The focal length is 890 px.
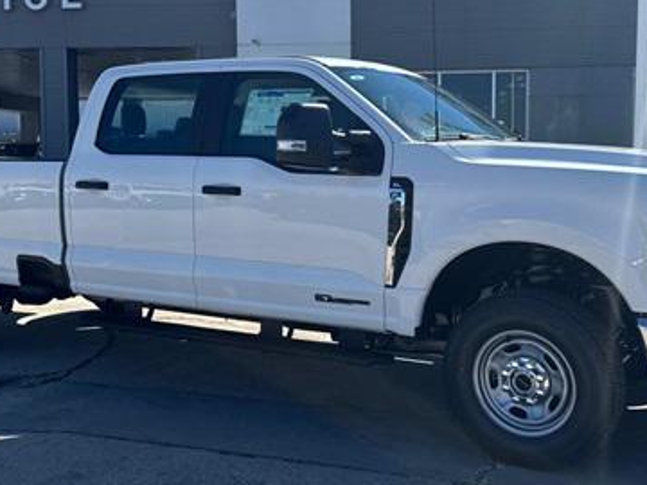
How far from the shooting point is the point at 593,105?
19.0m

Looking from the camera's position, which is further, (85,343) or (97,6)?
(97,6)

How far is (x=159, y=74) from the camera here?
582 centimetres

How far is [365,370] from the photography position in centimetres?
655

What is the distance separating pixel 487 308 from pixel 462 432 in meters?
0.97

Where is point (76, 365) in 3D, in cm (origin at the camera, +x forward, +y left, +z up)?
(670, 183, -91)

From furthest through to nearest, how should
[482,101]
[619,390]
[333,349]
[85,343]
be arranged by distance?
1. [482,101]
2. [85,343]
3. [333,349]
4. [619,390]

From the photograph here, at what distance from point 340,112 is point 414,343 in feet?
4.59

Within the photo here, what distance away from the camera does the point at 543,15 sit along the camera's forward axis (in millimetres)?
18911

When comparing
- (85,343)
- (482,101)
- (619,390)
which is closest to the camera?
(619,390)

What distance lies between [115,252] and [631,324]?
323cm

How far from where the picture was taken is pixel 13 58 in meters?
24.9

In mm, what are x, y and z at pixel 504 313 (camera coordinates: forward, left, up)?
(4523, -921, -360)

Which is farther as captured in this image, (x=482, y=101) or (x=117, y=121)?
(x=482, y=101)

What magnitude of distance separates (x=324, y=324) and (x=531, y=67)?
15.4m

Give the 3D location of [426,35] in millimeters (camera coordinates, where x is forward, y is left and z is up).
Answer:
(19205, -2266, 4552)

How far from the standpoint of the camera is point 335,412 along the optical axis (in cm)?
561

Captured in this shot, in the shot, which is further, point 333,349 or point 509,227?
point 333,349

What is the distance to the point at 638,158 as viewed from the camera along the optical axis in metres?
4.53

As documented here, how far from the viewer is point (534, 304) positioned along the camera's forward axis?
14.6 feet

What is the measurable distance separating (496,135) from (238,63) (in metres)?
1.72

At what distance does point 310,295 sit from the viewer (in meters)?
5.09

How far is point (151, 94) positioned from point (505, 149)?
245cm
